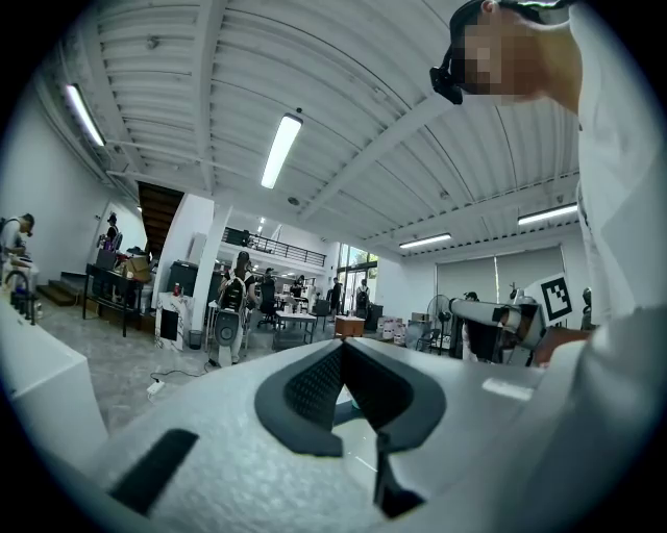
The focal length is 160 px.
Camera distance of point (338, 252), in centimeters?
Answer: 534.4 cm.
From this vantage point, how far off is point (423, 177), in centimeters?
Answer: 184.4 cm.
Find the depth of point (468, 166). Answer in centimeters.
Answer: 143.3 cm.
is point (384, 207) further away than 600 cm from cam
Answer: Nope.
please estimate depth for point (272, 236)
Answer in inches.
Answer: 207.8 in.
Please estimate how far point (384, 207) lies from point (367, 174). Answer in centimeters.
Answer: 87.0 cm.
